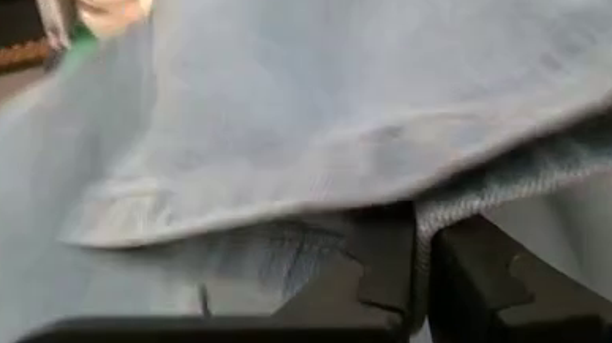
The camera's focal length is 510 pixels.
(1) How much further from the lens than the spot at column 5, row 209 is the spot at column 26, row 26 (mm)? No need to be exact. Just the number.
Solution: 2192
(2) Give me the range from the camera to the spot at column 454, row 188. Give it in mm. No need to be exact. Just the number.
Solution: 95
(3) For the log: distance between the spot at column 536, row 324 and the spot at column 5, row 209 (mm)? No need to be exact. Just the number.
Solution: 311
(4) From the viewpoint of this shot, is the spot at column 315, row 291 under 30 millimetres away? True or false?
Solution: false
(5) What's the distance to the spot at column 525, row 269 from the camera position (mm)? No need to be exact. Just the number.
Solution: 67
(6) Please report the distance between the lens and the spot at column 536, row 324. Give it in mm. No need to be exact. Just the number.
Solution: 54
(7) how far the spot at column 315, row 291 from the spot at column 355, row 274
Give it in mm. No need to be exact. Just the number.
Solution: 6
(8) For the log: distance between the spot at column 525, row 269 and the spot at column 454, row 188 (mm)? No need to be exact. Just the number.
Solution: 30
